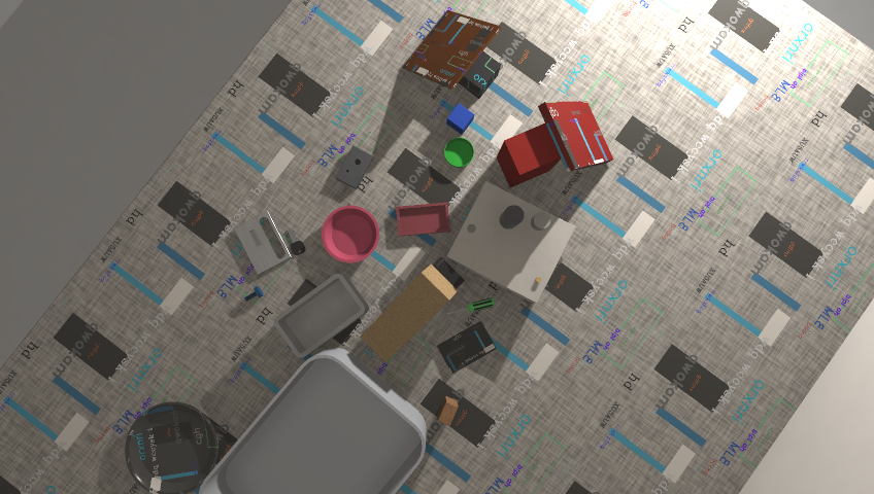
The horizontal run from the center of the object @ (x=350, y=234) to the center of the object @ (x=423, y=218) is 123 mm.
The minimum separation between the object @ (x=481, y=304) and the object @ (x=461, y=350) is 19 mm.
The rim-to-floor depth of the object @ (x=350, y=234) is 19 mm.
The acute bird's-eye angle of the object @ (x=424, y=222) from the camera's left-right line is 5 deg.
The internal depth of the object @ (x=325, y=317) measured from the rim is 45 mm.
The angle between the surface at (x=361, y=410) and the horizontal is 0 deg.
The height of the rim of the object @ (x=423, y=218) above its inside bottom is 8 mm.
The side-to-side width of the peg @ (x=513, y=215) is 31 mm.
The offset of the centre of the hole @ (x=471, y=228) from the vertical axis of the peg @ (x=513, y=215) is 62 mm.
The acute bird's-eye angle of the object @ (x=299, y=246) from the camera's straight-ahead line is 26 deg.
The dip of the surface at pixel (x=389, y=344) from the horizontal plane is 25 deg.
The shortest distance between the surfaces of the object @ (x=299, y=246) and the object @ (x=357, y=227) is 38 mm.
